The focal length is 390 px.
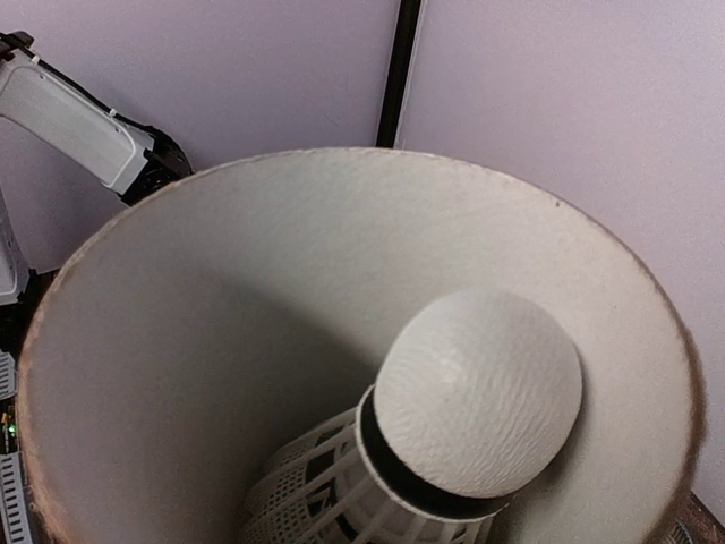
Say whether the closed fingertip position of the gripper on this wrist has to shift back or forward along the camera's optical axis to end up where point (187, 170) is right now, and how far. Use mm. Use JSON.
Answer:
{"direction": "forward", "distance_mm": 278}

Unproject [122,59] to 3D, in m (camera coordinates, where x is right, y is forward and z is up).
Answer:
(-0.347, 0.456, 0.323)

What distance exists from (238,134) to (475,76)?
445 millimetres

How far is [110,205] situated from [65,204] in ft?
0.276

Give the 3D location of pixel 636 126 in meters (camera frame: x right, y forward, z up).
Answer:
(0.397, 0.416, 0.205)

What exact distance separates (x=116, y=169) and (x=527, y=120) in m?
0.593

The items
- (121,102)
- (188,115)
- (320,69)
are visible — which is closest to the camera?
(121,102)

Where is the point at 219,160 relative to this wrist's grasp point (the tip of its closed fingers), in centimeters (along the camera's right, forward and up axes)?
(-24.5, 57.4, 25.9)

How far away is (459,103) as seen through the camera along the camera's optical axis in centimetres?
66.9

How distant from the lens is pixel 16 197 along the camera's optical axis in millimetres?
466

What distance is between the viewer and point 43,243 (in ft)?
1.757

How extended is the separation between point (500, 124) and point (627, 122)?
0.231 meters

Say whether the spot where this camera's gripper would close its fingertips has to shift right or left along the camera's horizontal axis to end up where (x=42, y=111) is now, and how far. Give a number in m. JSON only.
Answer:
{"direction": "left", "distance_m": 0.276}

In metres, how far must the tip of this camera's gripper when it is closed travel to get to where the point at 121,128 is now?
0.350

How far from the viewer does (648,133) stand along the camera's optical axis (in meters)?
0.403

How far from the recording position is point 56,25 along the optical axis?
0.359m

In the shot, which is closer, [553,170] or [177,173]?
[177,173]

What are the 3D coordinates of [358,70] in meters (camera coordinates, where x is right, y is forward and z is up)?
(0.013, 0.716, 0.410)

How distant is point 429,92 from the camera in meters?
0.719

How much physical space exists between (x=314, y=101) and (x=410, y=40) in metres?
0.245

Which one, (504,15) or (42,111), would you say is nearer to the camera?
(42,111)

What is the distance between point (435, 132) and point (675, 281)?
1.726 feet

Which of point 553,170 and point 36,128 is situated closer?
point 36,128

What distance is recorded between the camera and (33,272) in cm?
39.0

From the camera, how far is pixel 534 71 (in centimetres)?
52.2

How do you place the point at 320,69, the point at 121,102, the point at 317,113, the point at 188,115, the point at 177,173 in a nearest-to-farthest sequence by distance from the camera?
1. the point at 177,173
2. the point at 121,102
3. the point at 188,115
4. the point at 320,69
5. the point at 317,113

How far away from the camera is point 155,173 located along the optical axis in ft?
1.094
